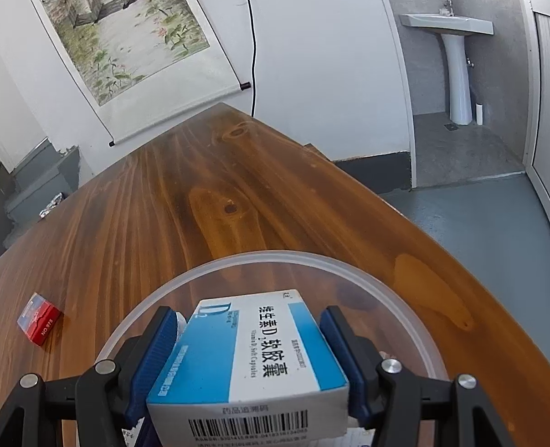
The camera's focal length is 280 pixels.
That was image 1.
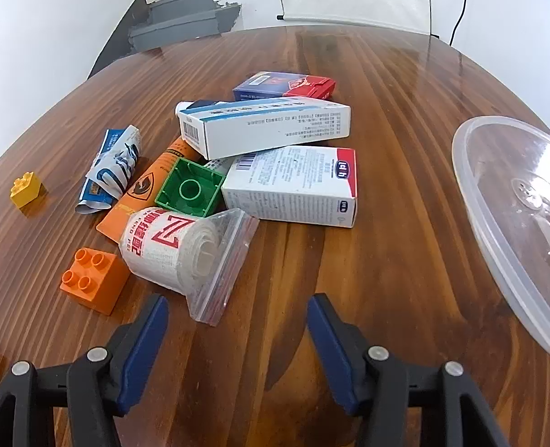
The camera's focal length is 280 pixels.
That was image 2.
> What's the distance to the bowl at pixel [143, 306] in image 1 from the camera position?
185 mm
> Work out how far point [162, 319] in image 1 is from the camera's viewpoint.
95 mm
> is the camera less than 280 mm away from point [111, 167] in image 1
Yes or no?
no
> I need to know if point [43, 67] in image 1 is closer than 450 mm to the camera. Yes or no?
no
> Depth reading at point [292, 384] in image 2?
114 mm
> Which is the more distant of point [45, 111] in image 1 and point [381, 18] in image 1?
point [45, 111] in image 1
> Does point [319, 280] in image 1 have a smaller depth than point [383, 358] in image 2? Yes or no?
no
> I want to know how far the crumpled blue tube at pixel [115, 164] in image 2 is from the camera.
190 mm
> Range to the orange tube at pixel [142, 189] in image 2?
175 mm
